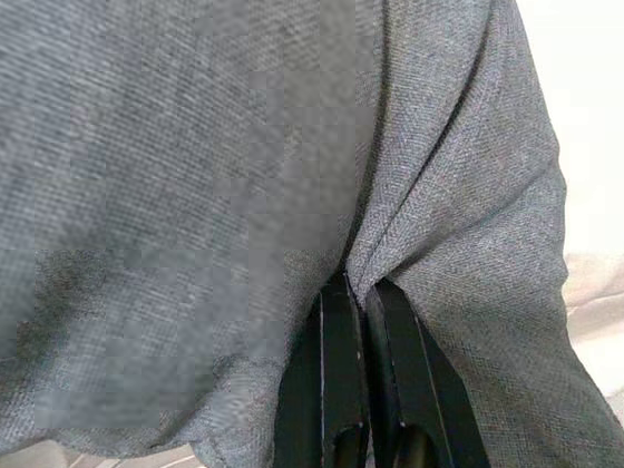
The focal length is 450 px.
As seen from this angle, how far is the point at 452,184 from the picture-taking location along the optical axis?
8.9 cm

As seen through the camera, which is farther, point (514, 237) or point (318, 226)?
point (514, 237)

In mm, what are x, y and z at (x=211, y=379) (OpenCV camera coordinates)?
(-18, 26, 81)

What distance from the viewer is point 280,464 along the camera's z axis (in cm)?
6.2

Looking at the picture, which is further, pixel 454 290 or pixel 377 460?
pixel 454 290

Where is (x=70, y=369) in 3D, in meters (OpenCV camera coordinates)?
(-0.036, 0.020, 0.067)

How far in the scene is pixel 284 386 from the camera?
0.07 meters

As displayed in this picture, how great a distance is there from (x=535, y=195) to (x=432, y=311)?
3.8 centimetres

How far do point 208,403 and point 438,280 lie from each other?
0.05 m

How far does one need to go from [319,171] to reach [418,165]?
0.074ft

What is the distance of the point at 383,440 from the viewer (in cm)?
7.1

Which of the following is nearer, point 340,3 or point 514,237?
point 340,3

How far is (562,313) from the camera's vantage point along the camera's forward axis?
109mm

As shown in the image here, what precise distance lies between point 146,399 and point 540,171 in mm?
98

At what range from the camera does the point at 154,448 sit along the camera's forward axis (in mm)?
89

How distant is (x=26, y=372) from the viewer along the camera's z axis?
6.6 centimetres

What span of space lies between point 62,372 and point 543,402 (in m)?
0.09

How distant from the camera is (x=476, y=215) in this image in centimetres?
9.8

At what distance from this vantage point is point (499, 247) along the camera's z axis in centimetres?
10.1

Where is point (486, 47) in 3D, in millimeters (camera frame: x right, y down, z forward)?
(34, -36, 87)

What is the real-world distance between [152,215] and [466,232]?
2.68 inches
